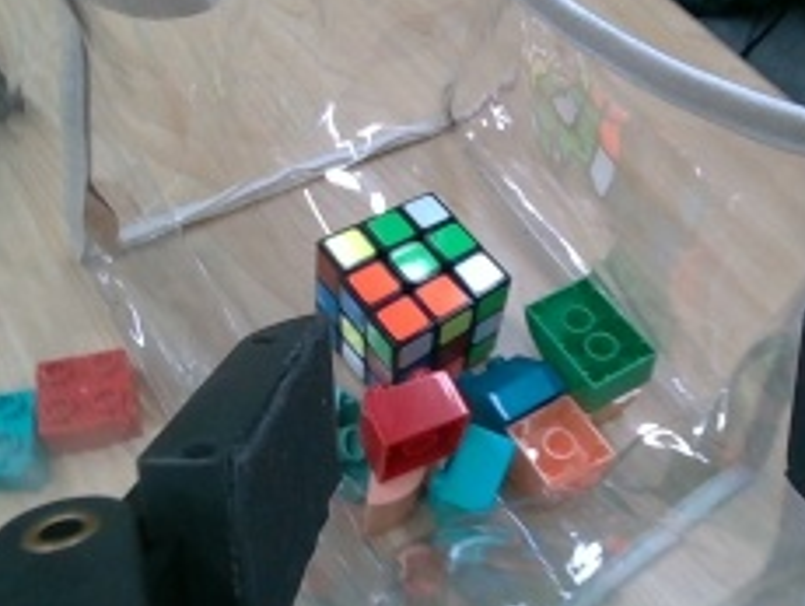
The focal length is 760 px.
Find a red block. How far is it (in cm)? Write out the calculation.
Location: (85, 383)
Endpoints: (80, 358), (93, 445)
Size in the image = √((93 - 80)² + (445 - 358)²) = 88 px
True size ≈ 3.3 cm
Depth = focal length · true size / size in the image = 760 · 3.3 / 88 = 28.5 cm
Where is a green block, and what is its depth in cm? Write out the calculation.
Location: (596, 348)
Endpoints: (554, 292), (626, 391)
Size in the image = √((626 - 554)² + (391 - 292)²) = 122 px
True size ≈ 5.0 cm
Depth = focal length · true size / size in the image = 760 · 5.0 / 122 = 31.1 cm
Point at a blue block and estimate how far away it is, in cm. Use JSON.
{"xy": [512, 387], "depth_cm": 29.8}
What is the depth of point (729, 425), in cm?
33.5
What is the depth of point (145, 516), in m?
0.067
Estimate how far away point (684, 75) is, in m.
0.165
